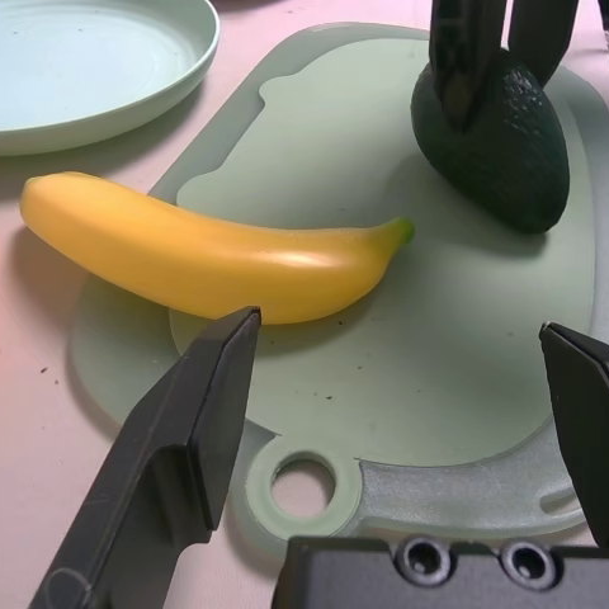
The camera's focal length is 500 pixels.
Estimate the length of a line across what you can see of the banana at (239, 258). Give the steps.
Actual size ≈ 13.0 cm
Endpoints: (32, 230), (381, 278)
Size in pixels = √((381 − 32)² + (278 − 230)²) = 352 px
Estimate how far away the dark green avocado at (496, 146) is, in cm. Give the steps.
Actual size ≈ 5.9 cm
Endpoints: (428, 160), (563, 133)
Size in pixels = √((563 − 428)² + (160 − 133)²) = 138 px
Distance from the camera = focal length × actual size ÷ size in pixels = 500 × 5.9 ÷ 138 = 21.4 cm
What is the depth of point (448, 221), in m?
0.229
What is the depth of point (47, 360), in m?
0.172
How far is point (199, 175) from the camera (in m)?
0.237
